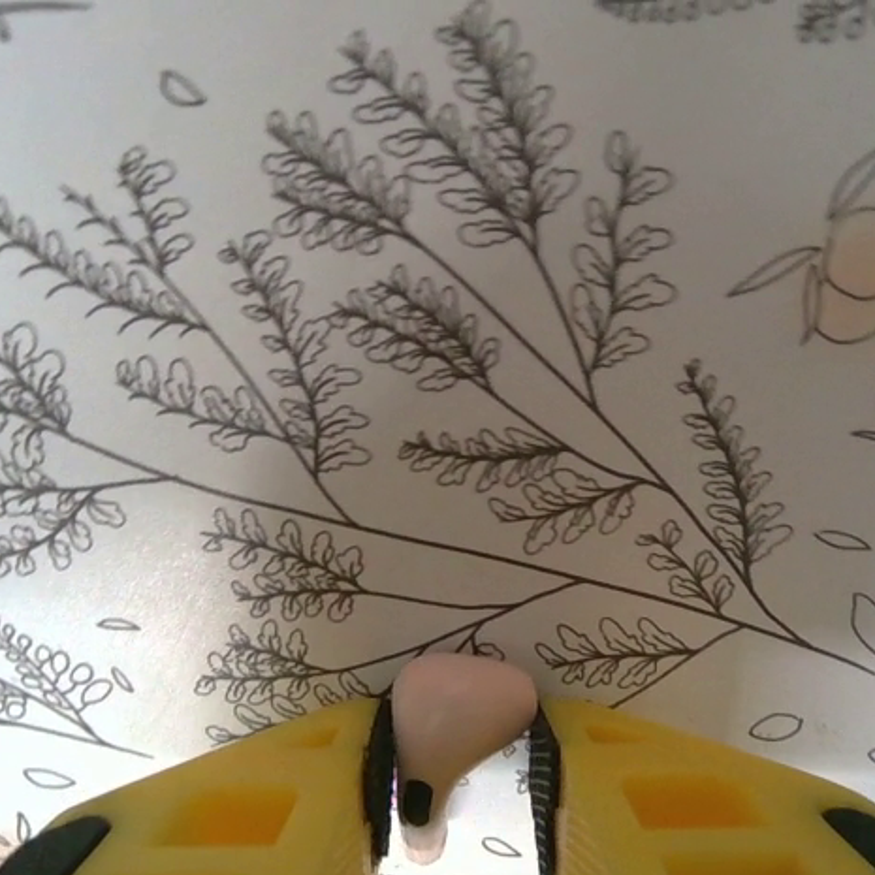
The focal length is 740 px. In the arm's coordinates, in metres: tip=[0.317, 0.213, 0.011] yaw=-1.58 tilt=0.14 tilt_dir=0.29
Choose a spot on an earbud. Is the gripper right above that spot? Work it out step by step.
Earbud: pixel (456, 712)
Going straight down, the gripper lands at: (460, 731)
Gap right in the picture ~ -0.001 m
Gap up in the picture ~ 0.007 m
Picture right, in the arm's axes = (cos(yaw), sin(yaw)) = (cos(-1.58), sin(-1.58)) = (-0.009, -1.000)
Picture up, in the arm's axes = (-sin(yaw), cos(yaw)) = (1.000, -0.009)
Move = gap right * picture right + gap up * picture up = -0.001 * (-0.009, -1.000) + 0.007 * (1.000, -0.009) = (0.007, 0.001) m
New position = tip + move = (0.317, 0.213) + (0.007, 0.001) = (0.324, 0.214) m
Distance to move = sqrt(0.007**2 + 0.001**2) = 0.007 m
Lined up (within 0.02 m)? 0.007 < 0.02, so yes
